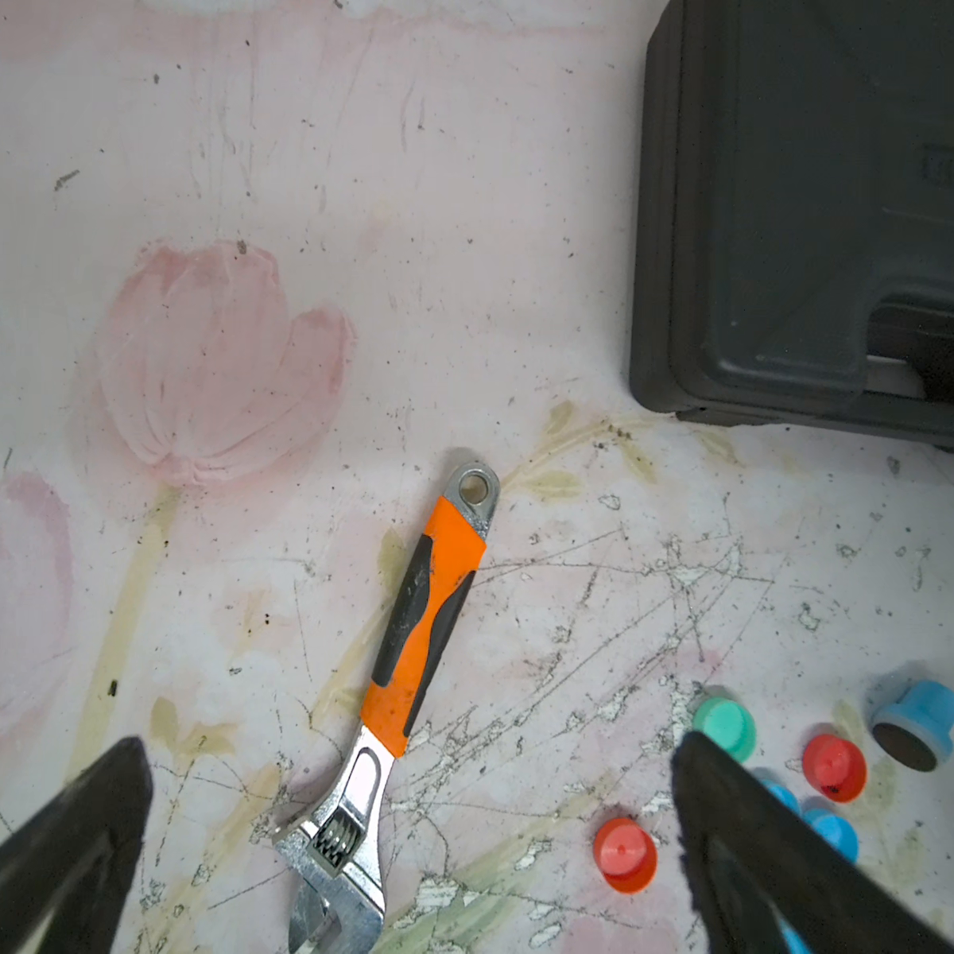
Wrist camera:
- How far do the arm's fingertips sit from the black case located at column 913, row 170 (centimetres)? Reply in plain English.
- Measured at the fingertips, my distance to the black case is 28.2 cm.
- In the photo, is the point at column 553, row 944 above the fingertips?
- No.
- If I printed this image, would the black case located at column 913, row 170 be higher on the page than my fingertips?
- Yes.
